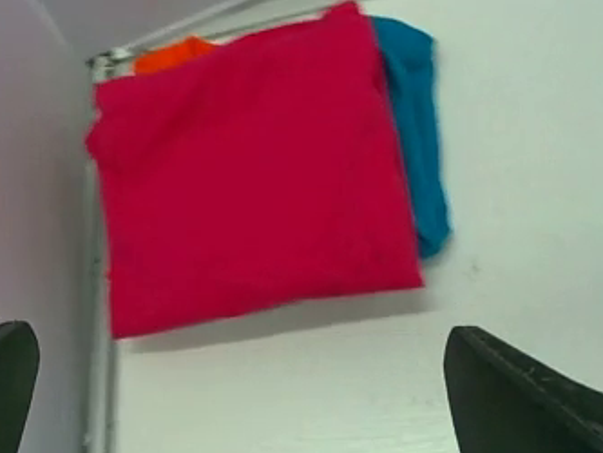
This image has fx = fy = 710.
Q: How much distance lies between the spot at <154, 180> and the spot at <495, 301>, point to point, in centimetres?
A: 26.7 centimetres
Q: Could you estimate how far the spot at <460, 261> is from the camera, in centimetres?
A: 52.7 centimetres
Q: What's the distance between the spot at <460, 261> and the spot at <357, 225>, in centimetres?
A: 9.0 centimetres
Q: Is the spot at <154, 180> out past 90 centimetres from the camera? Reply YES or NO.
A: NO
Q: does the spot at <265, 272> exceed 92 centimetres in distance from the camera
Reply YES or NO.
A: NO
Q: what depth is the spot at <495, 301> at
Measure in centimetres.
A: 50.7 centimetres
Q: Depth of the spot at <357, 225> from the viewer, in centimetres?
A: 49.2 centimetres
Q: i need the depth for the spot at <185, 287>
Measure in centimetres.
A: 51.1 centimetres
